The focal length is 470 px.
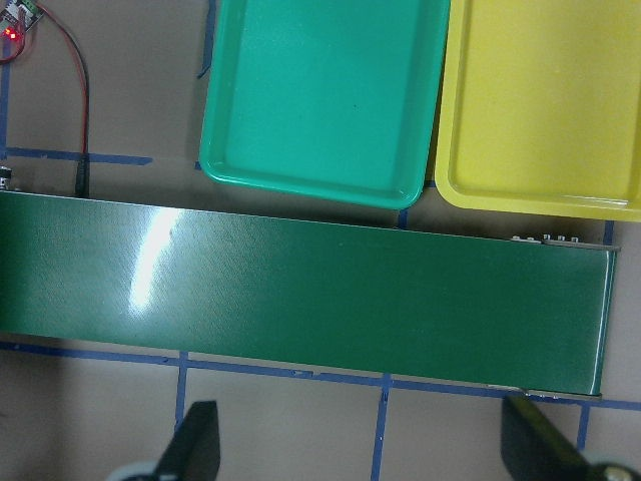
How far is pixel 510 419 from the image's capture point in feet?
0.453

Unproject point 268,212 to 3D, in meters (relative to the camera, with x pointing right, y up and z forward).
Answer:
(-0.063, 0.033, 0.550)

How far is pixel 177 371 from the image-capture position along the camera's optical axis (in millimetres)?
563

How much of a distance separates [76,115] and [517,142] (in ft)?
1.700

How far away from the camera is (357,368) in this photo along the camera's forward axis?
18.99 inches

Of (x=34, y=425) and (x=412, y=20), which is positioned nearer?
(x=412, y=20)

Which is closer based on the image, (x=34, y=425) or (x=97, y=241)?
(x=97, y=241)

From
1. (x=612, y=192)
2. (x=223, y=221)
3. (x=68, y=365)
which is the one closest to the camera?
(x=223, y=221)

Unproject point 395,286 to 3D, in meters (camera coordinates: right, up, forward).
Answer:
(0.074, -0.047, 0.478)

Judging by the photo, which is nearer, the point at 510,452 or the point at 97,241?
the point at 510,452

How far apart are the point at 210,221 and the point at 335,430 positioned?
0.949 ft

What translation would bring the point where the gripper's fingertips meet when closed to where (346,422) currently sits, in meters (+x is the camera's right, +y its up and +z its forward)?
(0.016, -0.160, 0.397)

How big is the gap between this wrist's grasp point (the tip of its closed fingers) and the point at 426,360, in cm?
33.9

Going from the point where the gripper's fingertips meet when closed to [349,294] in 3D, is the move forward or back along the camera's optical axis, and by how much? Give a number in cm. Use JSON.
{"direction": "forward", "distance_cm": 32.0}

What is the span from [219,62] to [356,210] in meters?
0.228

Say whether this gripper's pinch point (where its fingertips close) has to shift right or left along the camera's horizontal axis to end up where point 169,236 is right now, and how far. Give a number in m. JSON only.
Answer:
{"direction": "left", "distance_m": 0.170}

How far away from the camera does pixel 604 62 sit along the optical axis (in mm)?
524

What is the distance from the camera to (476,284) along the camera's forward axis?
1.559 feet

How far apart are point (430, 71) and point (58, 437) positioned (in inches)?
24.56

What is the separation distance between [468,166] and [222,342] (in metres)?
0.336

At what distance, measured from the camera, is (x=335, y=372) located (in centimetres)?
55.4

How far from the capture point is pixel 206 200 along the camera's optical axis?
1.814ft

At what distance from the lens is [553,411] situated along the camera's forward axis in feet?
1.798

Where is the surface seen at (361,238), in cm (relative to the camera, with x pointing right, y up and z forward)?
(3.9, 0.2, 47.7)

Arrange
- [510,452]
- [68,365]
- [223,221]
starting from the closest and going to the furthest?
[510,452]
[223,221]
[68,365]

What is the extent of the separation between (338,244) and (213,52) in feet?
0.897

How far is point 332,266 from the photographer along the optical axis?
0.480 metres
